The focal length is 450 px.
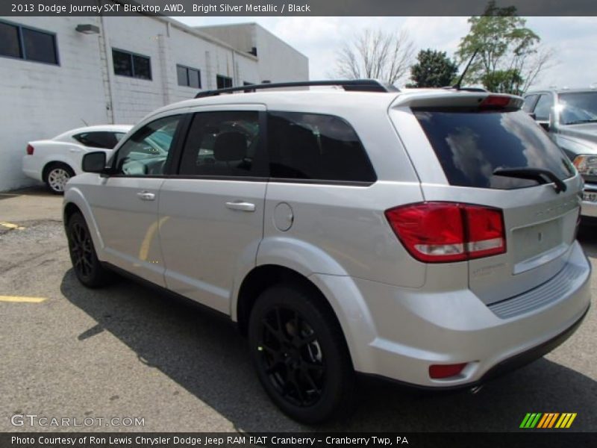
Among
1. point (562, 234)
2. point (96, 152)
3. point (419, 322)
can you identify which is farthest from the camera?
point (96, 152)

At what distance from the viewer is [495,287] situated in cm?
201

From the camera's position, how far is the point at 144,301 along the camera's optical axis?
167 inches

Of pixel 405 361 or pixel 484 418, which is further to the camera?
pixel 484 418

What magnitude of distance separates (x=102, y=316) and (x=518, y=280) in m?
3.30

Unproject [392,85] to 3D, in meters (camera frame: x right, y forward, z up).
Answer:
(0.51, 2.42, 0.74)

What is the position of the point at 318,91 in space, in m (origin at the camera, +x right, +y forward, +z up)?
(0.11, 2.50, 0.73)

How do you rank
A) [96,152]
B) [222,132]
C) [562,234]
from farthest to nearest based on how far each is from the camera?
[96,152], [222,132], [562,234]

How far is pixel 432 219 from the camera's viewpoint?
189 cm

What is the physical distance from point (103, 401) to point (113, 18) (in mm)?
14260

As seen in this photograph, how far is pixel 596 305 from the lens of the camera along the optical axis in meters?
3.90

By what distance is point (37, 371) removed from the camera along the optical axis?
3.03 m

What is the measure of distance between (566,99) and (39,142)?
1034 cm

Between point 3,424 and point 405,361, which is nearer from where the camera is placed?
point 405,361

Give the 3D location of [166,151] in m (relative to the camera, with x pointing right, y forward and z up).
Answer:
(-1.02, 3.45, 0.55)

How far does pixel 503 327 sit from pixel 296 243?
1.03 metres

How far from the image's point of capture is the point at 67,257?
18.4 feet

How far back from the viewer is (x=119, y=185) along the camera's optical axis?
12.1 ft

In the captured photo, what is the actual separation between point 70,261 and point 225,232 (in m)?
3.61

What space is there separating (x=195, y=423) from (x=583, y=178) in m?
5.25

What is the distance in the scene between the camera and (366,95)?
7.48 feet

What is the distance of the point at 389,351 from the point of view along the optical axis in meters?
2.01

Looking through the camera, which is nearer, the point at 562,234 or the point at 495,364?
the point at 495,364
